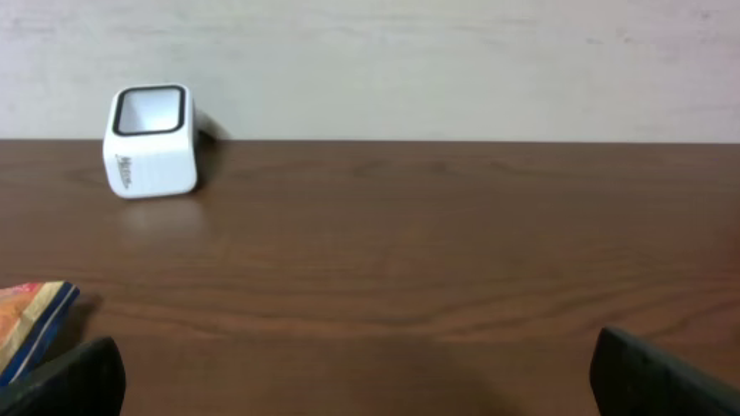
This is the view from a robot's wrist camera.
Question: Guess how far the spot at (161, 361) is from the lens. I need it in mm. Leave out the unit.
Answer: 295

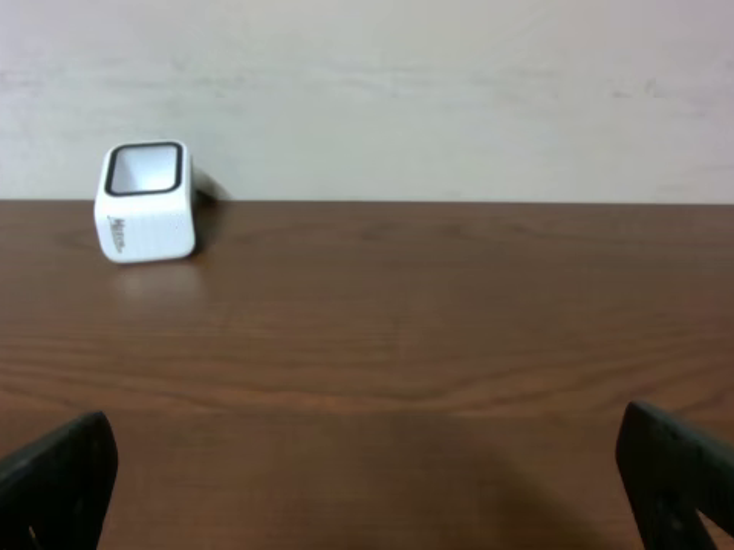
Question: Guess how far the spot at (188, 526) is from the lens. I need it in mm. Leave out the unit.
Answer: 252

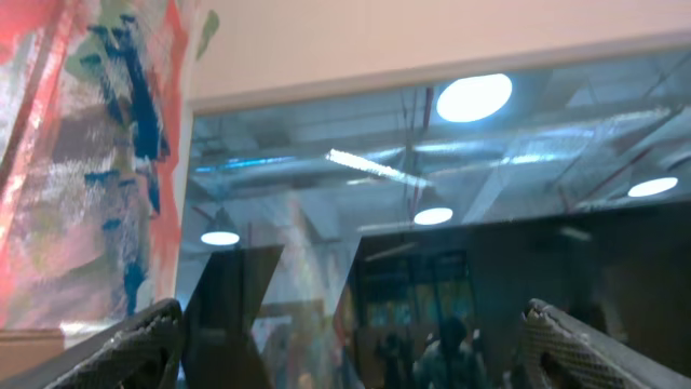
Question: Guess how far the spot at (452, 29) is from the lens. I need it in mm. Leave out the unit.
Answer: 1092

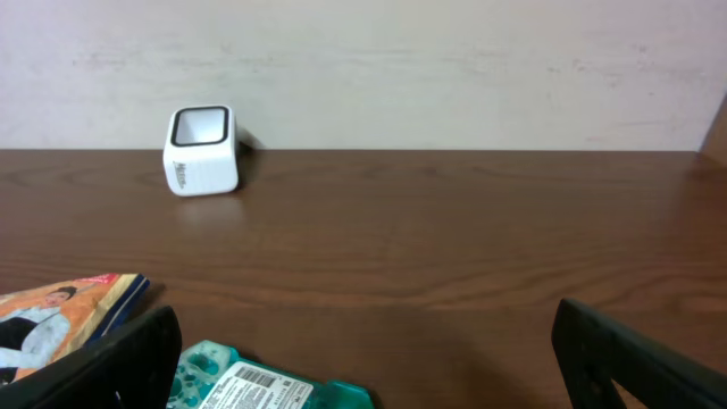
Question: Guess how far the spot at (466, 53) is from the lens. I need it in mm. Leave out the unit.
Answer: 533

